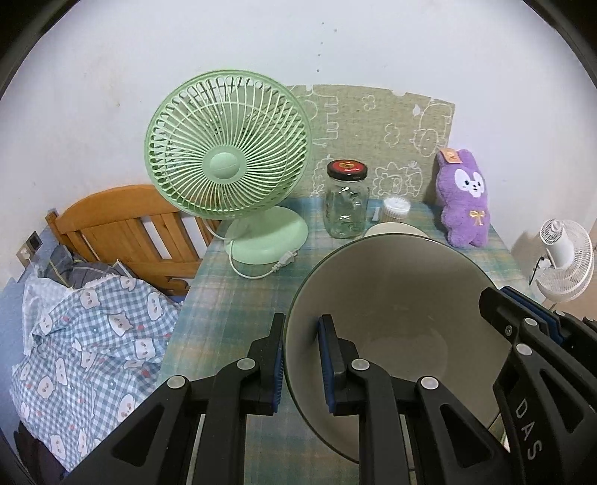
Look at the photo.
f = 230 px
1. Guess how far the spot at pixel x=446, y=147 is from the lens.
40.4 centimetres
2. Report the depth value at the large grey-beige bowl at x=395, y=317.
14.1 centimetres
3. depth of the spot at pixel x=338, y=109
38.4 centimetres
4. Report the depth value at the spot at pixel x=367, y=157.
45.5 centimetres
